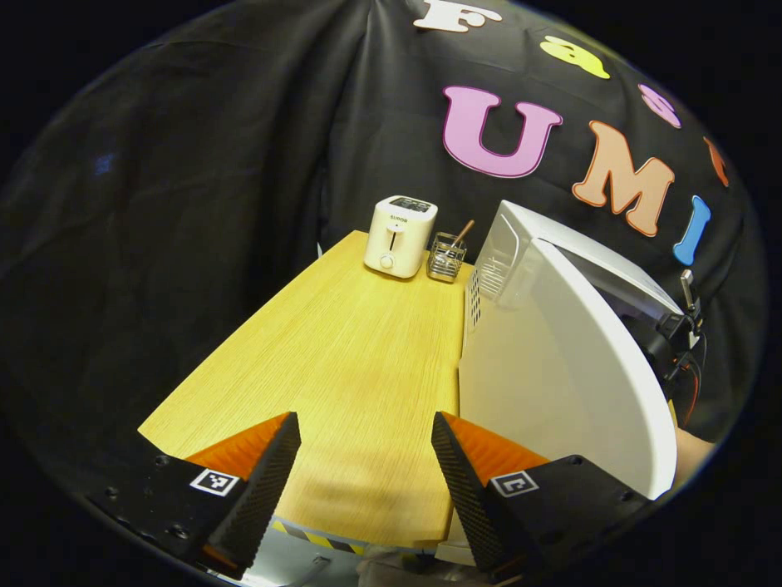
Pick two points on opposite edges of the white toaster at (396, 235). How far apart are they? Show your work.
True size ≈ 12.0 cm
Edge pixels: (369, 229), (426, 243)
Size in pixels = √((426 − 369)² + (243 − 229)²) = 59 px
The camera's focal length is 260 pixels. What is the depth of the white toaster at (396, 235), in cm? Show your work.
Distance from the camera = focal length × true size ÷ size in pixels = 260 × 12.0 ÷ 59 = 52.9 cm
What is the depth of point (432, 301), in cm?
52.3
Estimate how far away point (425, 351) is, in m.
0.40
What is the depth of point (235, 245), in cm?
47.6
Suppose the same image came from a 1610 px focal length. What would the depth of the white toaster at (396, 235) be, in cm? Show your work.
Distance from the camera = focal length × true size ÷ size in pixels = 1610 × 12.0 ÷ 59 = 327.5 cm
